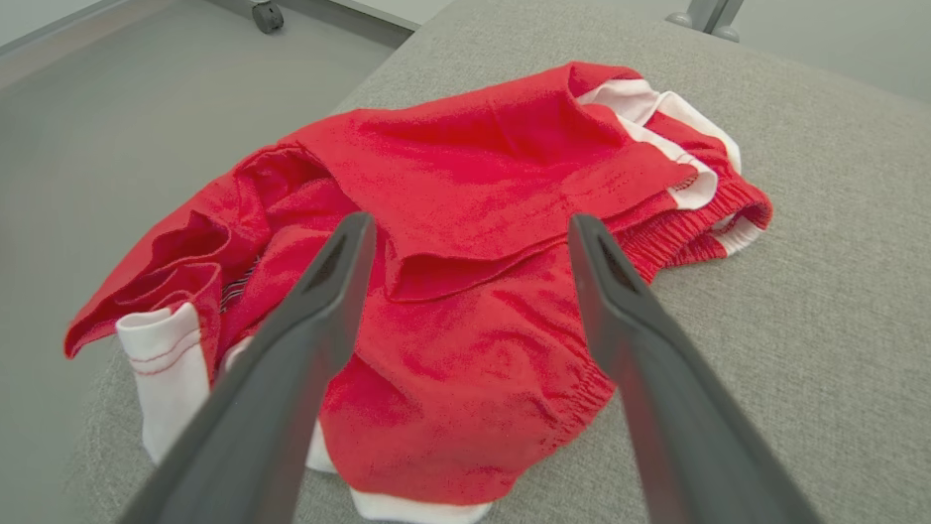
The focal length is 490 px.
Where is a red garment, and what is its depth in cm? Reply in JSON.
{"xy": [469, 388], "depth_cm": 14.0}
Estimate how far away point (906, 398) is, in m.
0.189
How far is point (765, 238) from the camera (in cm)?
23.5
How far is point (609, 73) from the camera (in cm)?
22.5
